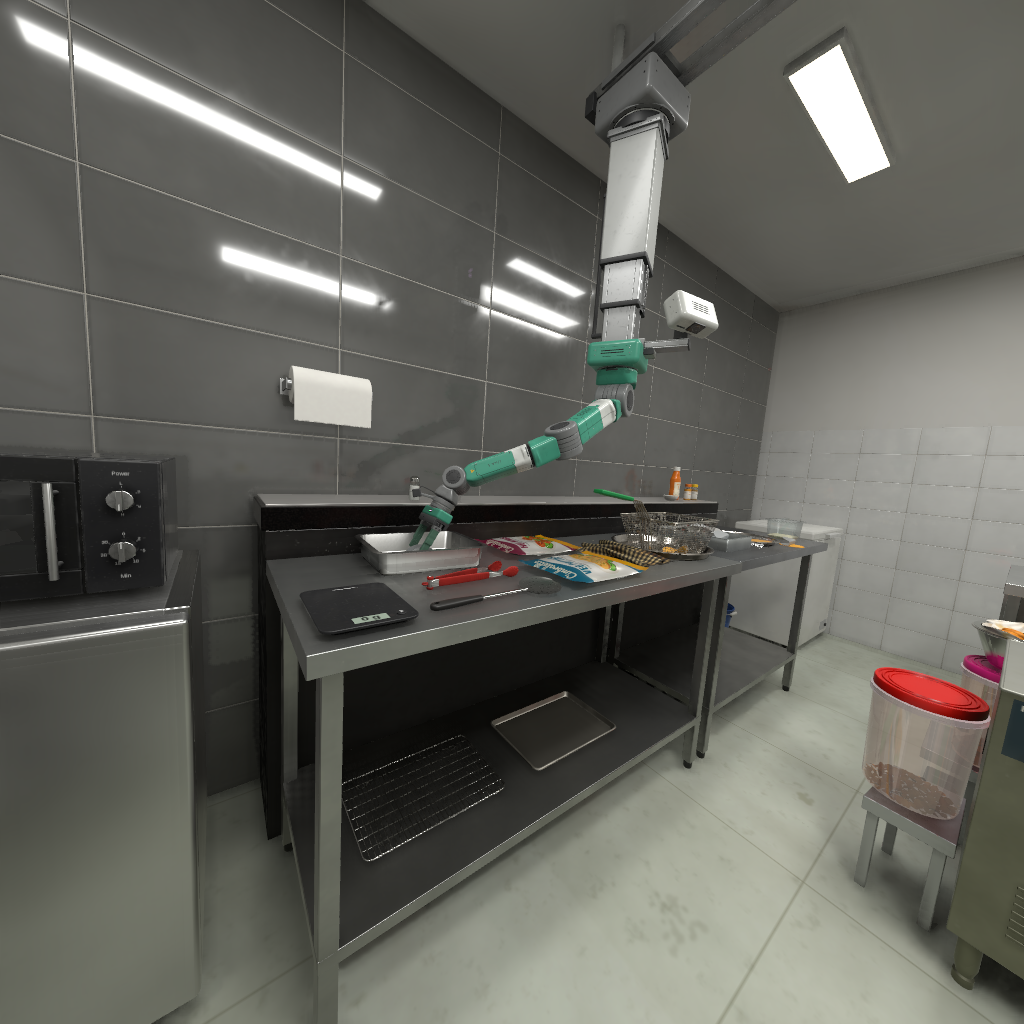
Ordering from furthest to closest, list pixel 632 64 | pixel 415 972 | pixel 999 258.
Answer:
1. pixel 999 258
2. pixel 632 64
3. pixel 415 972

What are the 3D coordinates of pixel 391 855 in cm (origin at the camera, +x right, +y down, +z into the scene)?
(-28.4, 80.8, 91.7)

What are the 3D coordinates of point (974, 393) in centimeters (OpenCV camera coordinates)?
(293.8, -75.3, 247.6)

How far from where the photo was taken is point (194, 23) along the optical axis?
3.388ft

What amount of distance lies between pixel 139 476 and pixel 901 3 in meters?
2.408

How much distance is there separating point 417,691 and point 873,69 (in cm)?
269.5

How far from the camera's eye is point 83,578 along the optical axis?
734 millimetres

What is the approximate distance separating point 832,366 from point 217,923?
4.399 metres

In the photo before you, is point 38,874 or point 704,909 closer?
point 38,874

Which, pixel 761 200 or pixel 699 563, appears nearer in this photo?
pixel 699 563

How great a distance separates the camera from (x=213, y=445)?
3.858 ft

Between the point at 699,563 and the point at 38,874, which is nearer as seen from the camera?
the point at 38,874

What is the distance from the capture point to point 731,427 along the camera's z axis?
3.089 m

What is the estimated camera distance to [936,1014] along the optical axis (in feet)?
2.876

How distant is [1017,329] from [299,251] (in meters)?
3.877

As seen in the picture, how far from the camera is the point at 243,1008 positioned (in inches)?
31.97

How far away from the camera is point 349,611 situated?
2.306ft

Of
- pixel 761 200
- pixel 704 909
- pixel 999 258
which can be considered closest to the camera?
pixel 704 909

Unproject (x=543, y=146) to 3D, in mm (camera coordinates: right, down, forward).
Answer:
(139, -1611, 1718)

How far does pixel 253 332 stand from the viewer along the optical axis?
3.925 ft

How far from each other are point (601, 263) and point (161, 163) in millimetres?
1267

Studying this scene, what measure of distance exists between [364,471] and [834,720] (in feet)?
8.285

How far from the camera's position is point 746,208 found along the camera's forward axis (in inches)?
81.86
